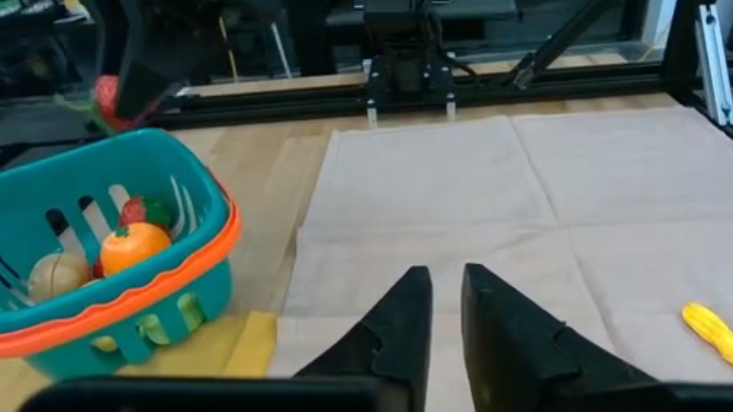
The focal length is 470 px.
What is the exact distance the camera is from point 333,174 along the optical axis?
1.721 feet

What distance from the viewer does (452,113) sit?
61.6cm

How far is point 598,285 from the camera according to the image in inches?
13.38

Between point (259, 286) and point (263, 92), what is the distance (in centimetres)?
41.7

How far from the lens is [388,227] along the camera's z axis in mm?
435

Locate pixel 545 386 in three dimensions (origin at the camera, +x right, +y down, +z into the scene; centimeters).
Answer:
(2.2, 2.2, 5.6)

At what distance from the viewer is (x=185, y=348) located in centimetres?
34.6

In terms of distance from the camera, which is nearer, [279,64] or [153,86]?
[153,86]

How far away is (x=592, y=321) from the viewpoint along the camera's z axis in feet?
1.027

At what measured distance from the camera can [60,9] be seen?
6.117 feet

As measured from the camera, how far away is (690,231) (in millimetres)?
374

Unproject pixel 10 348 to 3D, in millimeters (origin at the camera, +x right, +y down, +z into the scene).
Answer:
(-183, 74, 257)

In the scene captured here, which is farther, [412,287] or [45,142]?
[45,142]

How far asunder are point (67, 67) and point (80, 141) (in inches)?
28.77

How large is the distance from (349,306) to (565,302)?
16.0 cm

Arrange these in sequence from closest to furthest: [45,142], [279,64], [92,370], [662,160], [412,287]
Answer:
[412,287], [92,370], [662,160], [279,64], [45,142]

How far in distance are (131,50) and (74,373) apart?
0.673 feet

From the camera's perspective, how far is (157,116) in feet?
2.269

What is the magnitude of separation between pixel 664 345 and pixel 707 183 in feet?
0.731

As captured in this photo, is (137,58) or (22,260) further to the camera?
(22,260)

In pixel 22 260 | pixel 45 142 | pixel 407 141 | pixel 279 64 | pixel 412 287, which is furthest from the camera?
pixel 45 142

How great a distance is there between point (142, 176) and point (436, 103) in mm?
363

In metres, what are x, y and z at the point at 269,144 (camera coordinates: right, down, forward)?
(-0.123, -0.079, 0.613)
